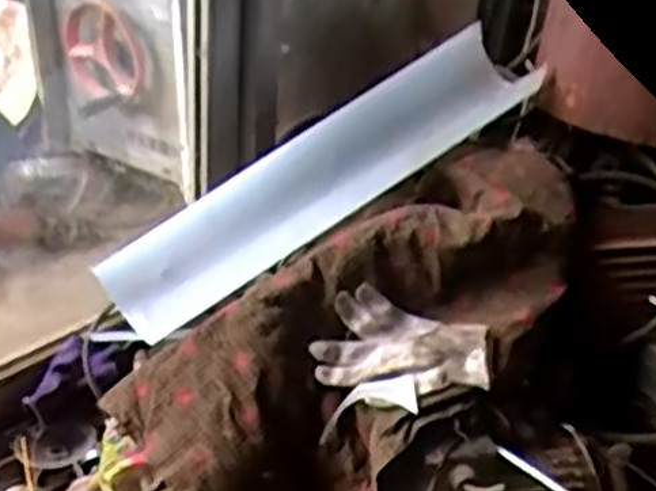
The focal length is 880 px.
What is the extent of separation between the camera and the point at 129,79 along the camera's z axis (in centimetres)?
137.6

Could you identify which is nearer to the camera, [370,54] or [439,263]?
[439,263]

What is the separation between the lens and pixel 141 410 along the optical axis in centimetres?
91.2

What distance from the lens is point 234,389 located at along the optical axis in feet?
2.988

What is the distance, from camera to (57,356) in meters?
1.137

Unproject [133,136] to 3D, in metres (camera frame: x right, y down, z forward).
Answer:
(-0.323, -0.182, 1.461)

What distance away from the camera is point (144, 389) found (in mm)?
923

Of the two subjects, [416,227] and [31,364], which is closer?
[416,227]

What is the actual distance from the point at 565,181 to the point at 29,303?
833 millimetres

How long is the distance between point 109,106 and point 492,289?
0.746 metres

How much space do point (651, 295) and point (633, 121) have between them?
0.756 ft

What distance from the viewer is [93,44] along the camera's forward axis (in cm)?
140.3

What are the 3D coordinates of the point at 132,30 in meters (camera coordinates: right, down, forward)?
(-0.306, -0.337, 1.372)

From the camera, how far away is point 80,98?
55.75 inches

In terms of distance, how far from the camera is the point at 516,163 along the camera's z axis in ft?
3.617

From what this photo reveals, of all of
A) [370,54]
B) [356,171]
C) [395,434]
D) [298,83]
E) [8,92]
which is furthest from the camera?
[8,92]

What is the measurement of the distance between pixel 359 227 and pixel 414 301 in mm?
107

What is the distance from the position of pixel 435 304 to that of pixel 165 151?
2.267ft

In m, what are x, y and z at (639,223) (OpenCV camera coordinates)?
(0.388, -0.028, 1.102)

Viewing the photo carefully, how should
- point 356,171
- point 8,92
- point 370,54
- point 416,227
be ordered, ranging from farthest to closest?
point 8,92 → point 370,54 → point 356,171 → point 416,227

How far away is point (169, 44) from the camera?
1.381 m

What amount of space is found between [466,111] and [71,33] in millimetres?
686
